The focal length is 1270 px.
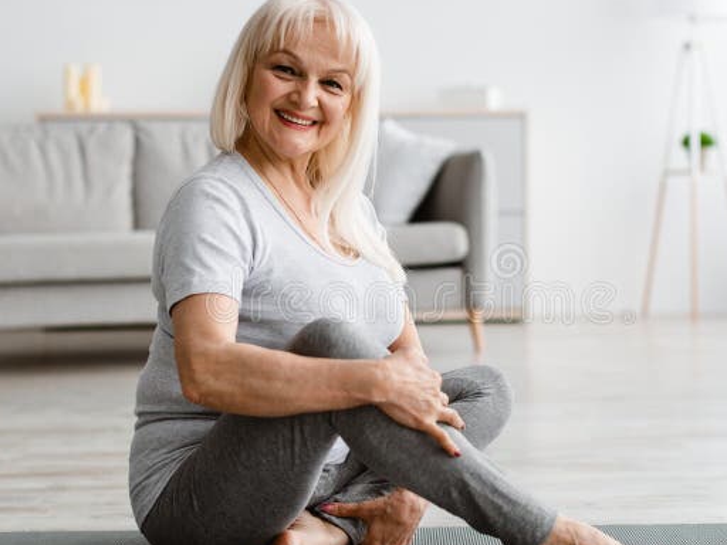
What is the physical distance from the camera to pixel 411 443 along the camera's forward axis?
1.59 metres

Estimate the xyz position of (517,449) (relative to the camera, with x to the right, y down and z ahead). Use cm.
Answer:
(35, 40, 286)

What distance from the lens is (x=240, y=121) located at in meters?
1.81

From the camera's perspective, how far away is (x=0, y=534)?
83.7 inches

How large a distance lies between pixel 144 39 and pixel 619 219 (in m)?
2.43

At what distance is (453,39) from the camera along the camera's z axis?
6054mm

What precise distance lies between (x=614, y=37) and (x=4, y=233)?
296cm

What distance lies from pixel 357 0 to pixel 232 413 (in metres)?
4.66

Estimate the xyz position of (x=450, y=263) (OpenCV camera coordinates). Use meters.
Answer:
(0.31, -0.03, 4.54)

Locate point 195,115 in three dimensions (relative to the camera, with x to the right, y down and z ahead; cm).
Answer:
(-76, -71, 578)

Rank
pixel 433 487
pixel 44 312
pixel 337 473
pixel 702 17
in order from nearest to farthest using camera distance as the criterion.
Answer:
pixel 433 487 → pixel 337 473 → pixel 44 312 → pixel 702 17

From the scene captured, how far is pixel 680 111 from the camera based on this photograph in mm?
6023

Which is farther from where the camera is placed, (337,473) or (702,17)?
(702,17)

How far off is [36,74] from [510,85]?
2.24 metres

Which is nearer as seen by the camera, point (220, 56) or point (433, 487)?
point (433, 487)

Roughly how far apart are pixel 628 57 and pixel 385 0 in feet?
3.89

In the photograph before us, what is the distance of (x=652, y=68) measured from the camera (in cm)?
601

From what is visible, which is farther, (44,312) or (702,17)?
(702,17)

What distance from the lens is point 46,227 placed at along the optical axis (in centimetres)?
484

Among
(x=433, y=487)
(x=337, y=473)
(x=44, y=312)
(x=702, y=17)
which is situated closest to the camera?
(x=433, y=487)

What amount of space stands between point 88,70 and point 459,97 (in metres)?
1.68

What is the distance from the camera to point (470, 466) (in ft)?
5.25

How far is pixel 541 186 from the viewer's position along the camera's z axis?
6.10 m
